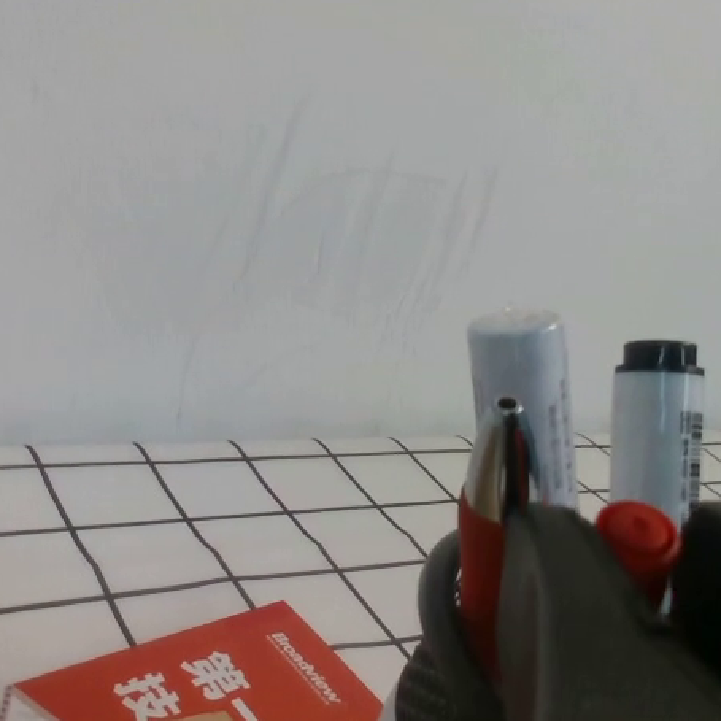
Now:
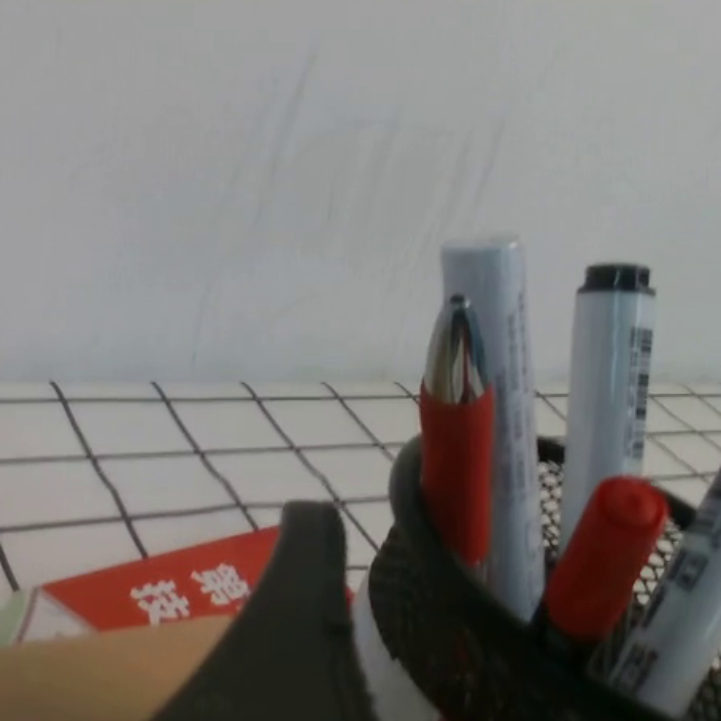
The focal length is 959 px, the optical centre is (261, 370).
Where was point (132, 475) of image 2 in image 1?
[115, 547]
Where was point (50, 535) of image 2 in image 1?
[25, 620]
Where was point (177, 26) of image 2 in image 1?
[162, 71]
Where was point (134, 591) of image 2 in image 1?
[118, 687]
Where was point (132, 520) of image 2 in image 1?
[116, 598]
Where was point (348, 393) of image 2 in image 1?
[342, 450]
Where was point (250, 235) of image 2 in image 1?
[238, 287]
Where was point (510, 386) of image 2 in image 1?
[553, 485]
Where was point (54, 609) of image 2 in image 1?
[30, 711]
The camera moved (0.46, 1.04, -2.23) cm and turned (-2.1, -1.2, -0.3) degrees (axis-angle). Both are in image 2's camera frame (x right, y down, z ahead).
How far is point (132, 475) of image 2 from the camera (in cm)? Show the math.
In image 1: (115, 547)
Lens distortion: small
With the camera's turn undone = (115, 547) rotated by (2.1, 1.2, 0.3) degrees = (135, 510)
Shift in y = 510 - 475 = 35 px
Pixels from centre = 510 - 370 = 140 px
Depth = (focal length * move down - pixels from centre * move ahead) / shift = (959 * 1.04 - 140 * (-2.23)) / 35 = (997.36 - (-312.2)) / 35 = 1309.56 / 35 = 37.4 cm
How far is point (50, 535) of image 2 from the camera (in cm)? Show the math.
In image 1: (25, 620)
Lens distortion: small
With the camera's turn undone = (25, 620) rotated by (2.1, 1.2, 0.3) degrees = (47, 581)
Shift in y = 581 - 535 = 46 px
Pixels from centre = 581 - 370 = 211 px
Depth = (focal length * move down - pixels from centre * move ahead) / shift = (959 * 1.04 - 211 * (-2.23)) / 46 = (997.36 - (-470.53)) / 46 = 1467.89 / 46 = 31.9 cm
